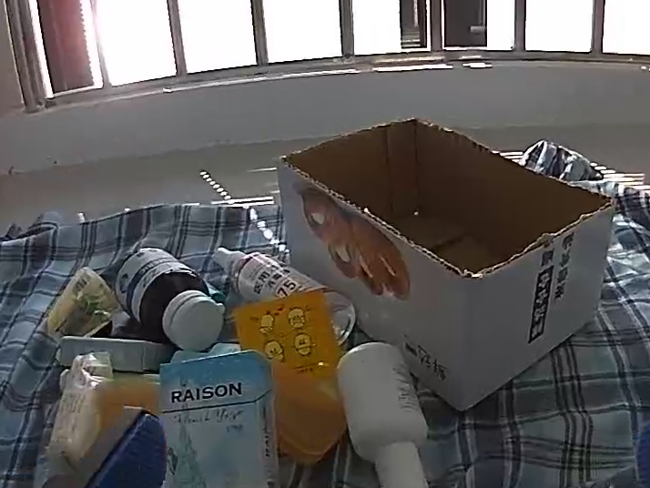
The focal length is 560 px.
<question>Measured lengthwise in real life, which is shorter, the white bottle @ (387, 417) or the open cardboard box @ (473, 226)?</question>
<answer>the white bottle</answer>
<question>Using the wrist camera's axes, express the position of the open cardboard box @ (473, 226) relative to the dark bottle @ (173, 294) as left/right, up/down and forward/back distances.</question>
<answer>right by 8.2 in, up by 1.9 in and forward by 4.0 in</answer>
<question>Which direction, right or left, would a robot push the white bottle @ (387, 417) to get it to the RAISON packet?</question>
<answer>left</answer>
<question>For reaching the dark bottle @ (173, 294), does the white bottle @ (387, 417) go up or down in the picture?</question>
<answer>up</answer>
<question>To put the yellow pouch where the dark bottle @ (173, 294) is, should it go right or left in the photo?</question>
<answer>left</answer>
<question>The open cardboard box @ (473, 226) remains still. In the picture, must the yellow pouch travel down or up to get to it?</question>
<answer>up</answer>
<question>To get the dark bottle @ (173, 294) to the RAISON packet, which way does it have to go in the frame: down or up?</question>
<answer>down</answer>
